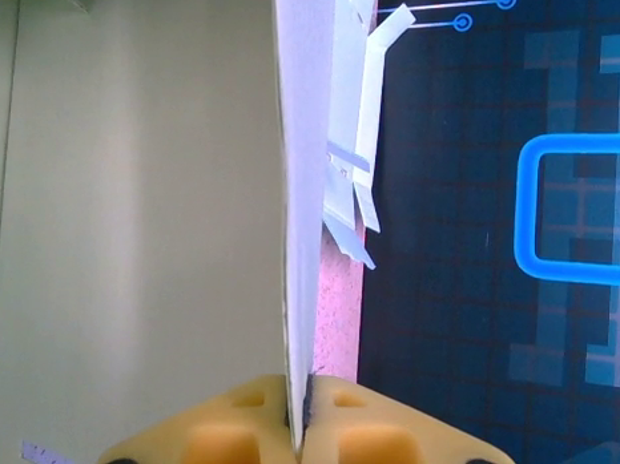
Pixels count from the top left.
The camera is separated from the point at 373,426 by 73 millimetres.
Along the camera's viewing axis, the point at 341,178 is 440 millimetres out.
Along the camera's viewing axis, the point at 555,218 is 480 millimetres out.
The distance from the camera to the point at 422,347 is 523 millimetres.
The point at 543,386 appears at a camera distance of 487 millimetres.
